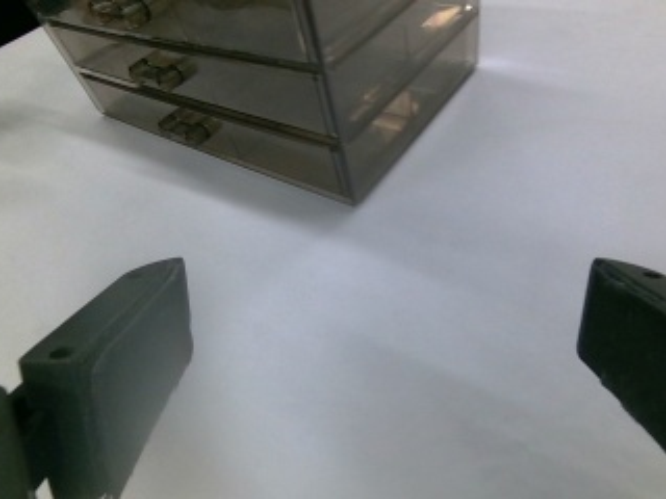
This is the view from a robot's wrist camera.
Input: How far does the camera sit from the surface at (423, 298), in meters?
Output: That's 0.17 m.
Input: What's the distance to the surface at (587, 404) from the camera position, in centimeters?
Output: I'd estimate 14 cm.
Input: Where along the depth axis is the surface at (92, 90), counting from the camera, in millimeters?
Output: Roughly 313 mm.
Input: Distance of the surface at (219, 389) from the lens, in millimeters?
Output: 169 mm or so.
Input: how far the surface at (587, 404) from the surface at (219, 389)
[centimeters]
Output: The distance is about 13 cm.
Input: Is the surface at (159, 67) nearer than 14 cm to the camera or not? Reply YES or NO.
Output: NO
